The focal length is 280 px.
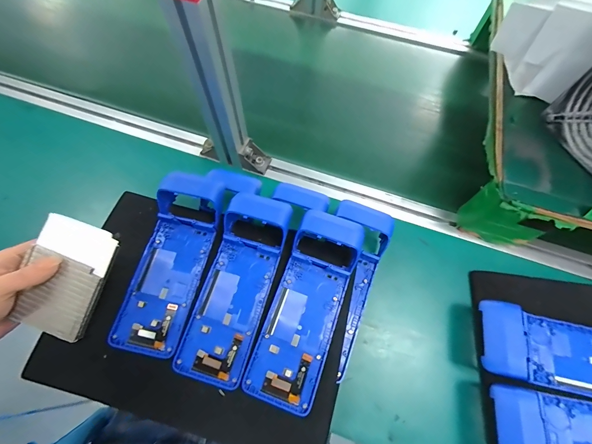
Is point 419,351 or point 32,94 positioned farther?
point 32,94

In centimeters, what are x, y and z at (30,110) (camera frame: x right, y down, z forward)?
(-52.4, -22.1, 55.1)

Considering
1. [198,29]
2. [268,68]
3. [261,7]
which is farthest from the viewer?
[268,68]

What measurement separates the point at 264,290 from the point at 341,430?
191 millimetres

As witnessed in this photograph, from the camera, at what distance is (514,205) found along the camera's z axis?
1.096 feet

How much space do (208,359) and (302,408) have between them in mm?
118

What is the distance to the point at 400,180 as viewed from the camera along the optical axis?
673 mm

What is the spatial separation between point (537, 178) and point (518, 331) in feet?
0.619

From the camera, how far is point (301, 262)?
36.6 cm

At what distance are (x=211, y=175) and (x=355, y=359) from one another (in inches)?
12.53

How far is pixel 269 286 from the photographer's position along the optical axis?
0.355 metres

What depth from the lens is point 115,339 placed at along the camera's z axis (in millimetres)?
325

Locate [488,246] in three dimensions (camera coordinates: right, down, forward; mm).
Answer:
(292, 37, 423)

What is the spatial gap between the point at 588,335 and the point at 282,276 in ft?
1.312

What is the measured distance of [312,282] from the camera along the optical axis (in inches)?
14.16

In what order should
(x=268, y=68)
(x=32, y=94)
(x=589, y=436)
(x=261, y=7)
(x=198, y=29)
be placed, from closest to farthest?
(x=198, y=29) → (x=589, y=436) → (x=32, y=94) → (x=261, y=7) → (x=268, y=68)

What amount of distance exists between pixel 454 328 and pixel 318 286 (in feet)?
0.653

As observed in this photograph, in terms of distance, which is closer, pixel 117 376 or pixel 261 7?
pixel 117 376

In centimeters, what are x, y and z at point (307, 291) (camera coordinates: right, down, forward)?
(1.4, 8.9, 35.6)

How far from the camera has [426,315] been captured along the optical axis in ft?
1.280

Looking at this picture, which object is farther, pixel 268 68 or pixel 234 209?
pixel 268 68

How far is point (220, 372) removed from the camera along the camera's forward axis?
0.316m

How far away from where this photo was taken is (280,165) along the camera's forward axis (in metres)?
0.480
